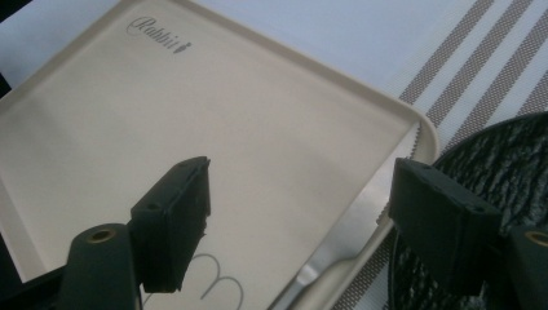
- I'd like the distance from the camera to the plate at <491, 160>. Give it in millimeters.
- About 157 millimeters from the camera.
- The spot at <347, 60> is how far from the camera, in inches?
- It's 9.3 inches away.
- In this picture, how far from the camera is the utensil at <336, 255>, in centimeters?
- 16.6 centimeters or so.
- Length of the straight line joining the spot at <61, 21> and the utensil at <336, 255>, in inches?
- It comes to 17.1 inches.
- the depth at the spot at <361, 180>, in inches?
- Its depth is about 7.3 inches.
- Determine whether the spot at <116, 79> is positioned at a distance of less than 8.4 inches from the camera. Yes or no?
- No
